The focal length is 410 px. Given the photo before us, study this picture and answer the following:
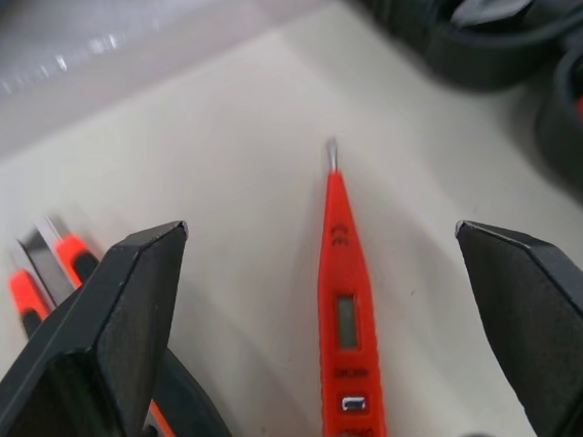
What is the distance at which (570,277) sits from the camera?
0.225 feet

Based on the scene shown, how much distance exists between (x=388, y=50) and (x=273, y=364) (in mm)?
156

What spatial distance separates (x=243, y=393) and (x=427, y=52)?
0.498ft

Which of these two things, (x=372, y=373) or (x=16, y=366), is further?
(x=372, y=373)

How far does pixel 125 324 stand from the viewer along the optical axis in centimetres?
6.6

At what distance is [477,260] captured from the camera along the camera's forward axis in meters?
0.10

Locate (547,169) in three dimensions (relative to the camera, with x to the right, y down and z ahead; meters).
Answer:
(0.098, -0.019, 0.153)

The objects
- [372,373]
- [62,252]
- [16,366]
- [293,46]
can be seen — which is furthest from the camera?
[293,46]

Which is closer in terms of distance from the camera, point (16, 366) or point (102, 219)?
point (16, 366)

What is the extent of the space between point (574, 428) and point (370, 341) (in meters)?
0.06

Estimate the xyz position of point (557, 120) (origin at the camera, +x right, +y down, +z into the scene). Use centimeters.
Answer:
(9.2, -3.4, 13.8)

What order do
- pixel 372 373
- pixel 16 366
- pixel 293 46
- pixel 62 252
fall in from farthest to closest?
pixel 293 46 → pixel 62 252 → pixel 372 373 → pixel 16 366

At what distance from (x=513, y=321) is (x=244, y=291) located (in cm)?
8.9

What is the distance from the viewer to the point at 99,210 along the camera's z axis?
173 millimetres

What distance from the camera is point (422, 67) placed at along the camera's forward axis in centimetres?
19.1

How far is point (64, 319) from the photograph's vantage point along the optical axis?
0.202ft

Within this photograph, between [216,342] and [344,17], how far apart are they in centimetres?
17.3

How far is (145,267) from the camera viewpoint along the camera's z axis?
0.247 ft

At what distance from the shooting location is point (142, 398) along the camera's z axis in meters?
0.07

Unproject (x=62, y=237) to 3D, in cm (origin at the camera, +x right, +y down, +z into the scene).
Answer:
(-9.6, 0.8, 16.8)

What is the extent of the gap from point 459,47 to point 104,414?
0.548 ft

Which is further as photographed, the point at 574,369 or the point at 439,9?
the point at 439,9

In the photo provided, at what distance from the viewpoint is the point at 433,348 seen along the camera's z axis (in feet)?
0.42
